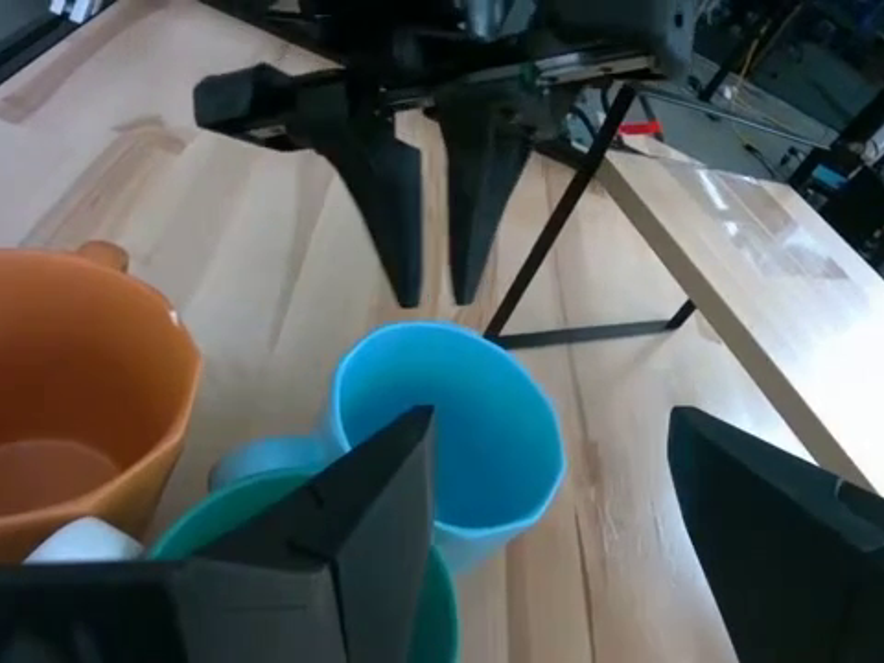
If the light blue mug at <418, 361> got shoved toward the orange mug at <63, 358>, would it move to the right from the camera's view?
no

Would moving the gripper left in the camera's view bring it closer to the light blue mug at <418, 361>?
yes

If the orange mug at <63, 358> were pushed directly toward the centre of the photo, which way would it move in the image, left or right?
right

